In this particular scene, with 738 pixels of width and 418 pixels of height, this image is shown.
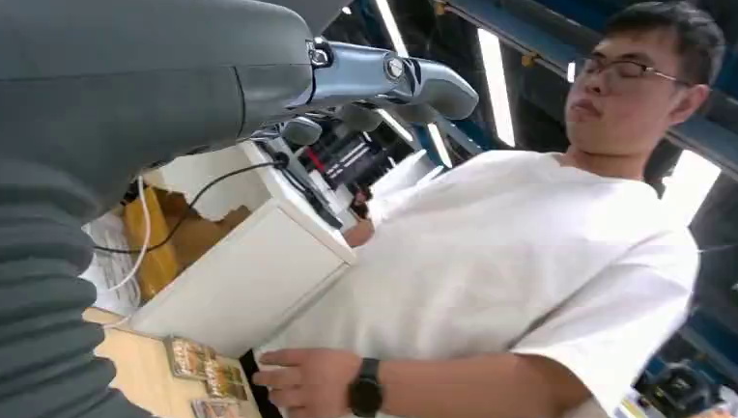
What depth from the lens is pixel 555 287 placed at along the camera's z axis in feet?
1.729

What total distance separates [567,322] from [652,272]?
0.395ft

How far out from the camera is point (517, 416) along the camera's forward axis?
1.489 feet

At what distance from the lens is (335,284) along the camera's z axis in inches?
24.75

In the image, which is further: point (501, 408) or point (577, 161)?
point (577, 161)

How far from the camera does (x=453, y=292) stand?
555 mm

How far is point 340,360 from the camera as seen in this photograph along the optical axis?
1.562 ft

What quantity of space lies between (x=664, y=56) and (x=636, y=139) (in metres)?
0.111

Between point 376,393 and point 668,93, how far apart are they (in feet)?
1.774

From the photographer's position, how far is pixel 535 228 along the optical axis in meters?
0.565

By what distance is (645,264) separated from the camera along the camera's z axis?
50.7 cm

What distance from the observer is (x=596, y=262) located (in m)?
0.527

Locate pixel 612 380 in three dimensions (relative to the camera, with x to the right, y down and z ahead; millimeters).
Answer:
(262, 185, 446)

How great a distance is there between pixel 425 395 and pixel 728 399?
1.385 metres

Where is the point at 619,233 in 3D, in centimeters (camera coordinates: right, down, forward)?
(32.2, 3.1, 53.8)

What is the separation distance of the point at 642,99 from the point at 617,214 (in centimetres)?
16.1

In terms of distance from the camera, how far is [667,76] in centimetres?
55.5

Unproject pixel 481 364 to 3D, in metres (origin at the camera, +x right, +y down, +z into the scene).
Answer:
(0.128, 0.177, 0.473)

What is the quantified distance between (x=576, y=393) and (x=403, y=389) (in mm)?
187
